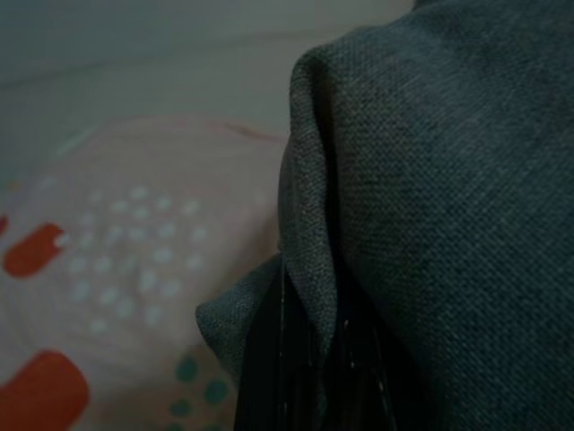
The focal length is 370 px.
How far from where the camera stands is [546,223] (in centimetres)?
5.5

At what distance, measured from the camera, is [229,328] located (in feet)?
0.330

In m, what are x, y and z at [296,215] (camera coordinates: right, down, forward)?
(0.001, 0.000, 0.073)

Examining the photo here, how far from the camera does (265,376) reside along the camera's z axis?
0.065 meters

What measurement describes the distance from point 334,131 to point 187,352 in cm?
22.4

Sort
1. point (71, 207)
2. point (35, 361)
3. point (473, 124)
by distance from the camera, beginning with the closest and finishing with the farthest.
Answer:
point (473, 124) → point (35, 361) → point (71, 207)

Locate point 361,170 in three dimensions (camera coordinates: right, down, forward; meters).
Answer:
(0.012, -0.008, 0.063)

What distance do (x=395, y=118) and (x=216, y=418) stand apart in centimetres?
23.3

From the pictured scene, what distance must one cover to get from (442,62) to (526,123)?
0.74 inches

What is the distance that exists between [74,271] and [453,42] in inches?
11.66

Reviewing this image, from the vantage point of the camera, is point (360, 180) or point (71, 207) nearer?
point (360, 180)

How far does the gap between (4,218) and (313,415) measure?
0.368 meters

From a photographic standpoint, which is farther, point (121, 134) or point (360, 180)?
point (121, 134)

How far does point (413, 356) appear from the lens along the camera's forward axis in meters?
0.063

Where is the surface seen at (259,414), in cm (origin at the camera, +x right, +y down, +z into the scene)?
(-0.5, 3.3, 6.1)

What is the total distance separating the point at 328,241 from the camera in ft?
0.237

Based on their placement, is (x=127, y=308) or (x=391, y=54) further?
(x=127, y=308)

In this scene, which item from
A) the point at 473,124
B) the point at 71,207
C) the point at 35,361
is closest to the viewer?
the point at 473,124

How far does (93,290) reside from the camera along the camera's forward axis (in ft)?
0.884

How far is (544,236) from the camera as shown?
0.181 feet

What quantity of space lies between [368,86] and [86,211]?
1.028 ft

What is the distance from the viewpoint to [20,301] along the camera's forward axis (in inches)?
10.50

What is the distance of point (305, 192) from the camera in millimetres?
70
